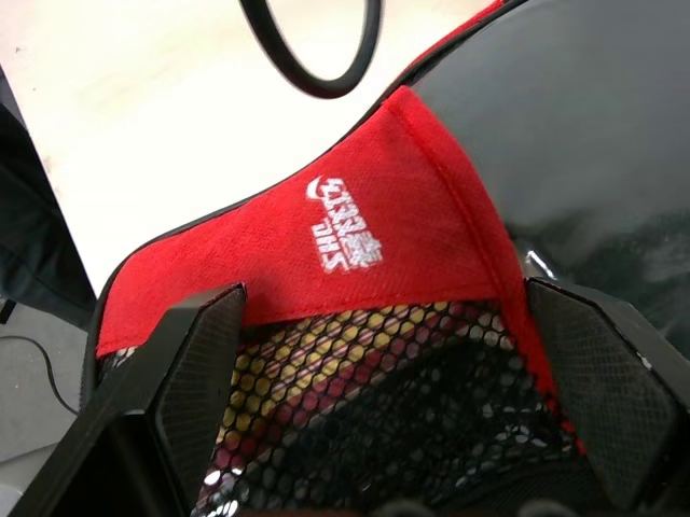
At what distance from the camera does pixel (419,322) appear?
10.0 cm

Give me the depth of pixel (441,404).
10.1 cm

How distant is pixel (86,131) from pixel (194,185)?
8.0 cm

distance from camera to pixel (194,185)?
18.6 cm

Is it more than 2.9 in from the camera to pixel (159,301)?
yes

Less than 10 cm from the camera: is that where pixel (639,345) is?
yes

